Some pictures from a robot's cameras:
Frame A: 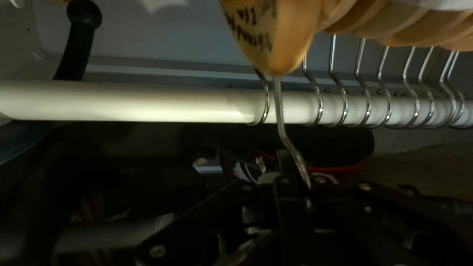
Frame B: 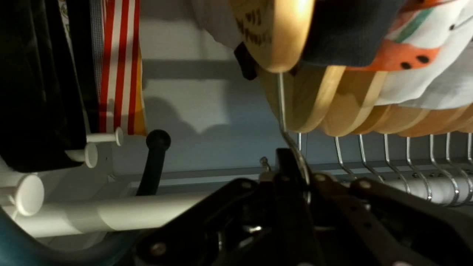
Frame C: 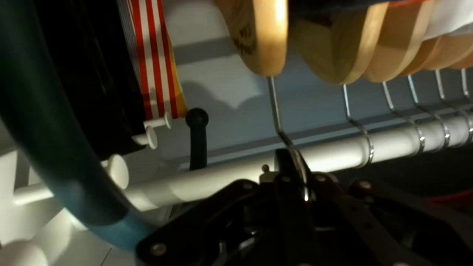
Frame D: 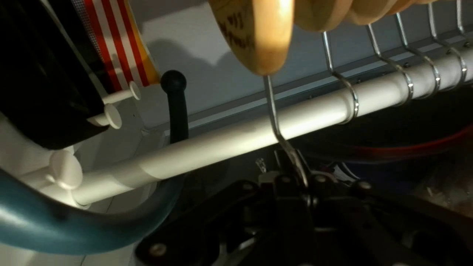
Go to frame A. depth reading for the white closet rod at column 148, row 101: 18.3 cm
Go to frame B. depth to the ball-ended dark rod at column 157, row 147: 31.5 cm
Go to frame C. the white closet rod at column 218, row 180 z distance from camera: 22.4 cm
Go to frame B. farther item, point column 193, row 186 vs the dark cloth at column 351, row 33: point column 193, row 186
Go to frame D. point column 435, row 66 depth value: 19.7 cm
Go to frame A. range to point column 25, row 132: 16.2 cm
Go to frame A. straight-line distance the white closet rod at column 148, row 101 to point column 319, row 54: 36.7 cm
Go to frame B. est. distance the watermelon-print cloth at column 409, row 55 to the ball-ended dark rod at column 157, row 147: 25.8 cm
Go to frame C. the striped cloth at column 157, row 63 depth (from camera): 30.6 cm
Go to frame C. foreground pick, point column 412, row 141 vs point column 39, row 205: point column 39, row 205
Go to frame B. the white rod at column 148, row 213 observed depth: 20.8 cm
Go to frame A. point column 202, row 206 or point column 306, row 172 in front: point column 202, row 206
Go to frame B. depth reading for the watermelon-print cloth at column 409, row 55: 14.5 cm
